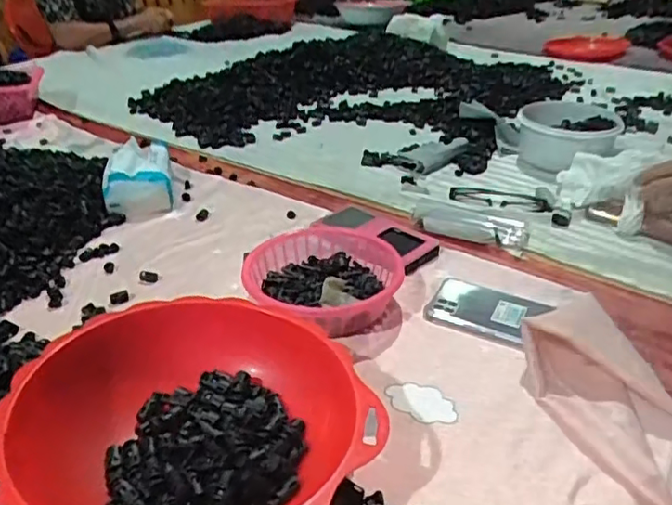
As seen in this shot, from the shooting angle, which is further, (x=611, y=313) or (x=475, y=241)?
(x=475, y=241)

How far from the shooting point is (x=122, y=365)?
0.49 meters

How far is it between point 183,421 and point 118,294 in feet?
0.82

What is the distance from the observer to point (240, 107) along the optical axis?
4.066 feet

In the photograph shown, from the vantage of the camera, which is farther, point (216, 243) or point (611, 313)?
point (216, 243)

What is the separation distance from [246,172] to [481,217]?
41.5 centimetres

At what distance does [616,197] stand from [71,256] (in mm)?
752

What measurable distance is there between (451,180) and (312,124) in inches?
15.93

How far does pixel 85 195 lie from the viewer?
33.93 inches

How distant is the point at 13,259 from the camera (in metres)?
0.71

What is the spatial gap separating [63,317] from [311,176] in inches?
21.06

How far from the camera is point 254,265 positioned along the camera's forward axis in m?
0.66

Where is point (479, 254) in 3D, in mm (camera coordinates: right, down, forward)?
(178, 3, 742)

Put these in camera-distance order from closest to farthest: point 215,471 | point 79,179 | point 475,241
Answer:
point 215,471
point 475,241
point 79,179

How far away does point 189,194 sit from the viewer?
36.33 inches

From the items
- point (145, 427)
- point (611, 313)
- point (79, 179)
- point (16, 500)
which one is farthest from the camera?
point (79, 179)

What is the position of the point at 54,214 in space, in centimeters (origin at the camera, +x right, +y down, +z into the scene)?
(-37.0, -4.9, 78.6)

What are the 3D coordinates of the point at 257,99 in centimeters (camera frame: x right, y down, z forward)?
(-16.8, -32.6, 127.7)

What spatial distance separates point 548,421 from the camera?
503 mm

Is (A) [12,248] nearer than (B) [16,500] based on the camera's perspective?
No

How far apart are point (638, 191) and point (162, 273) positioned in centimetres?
64.0

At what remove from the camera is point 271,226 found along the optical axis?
2.674 feet

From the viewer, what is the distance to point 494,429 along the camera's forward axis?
0.49 metres
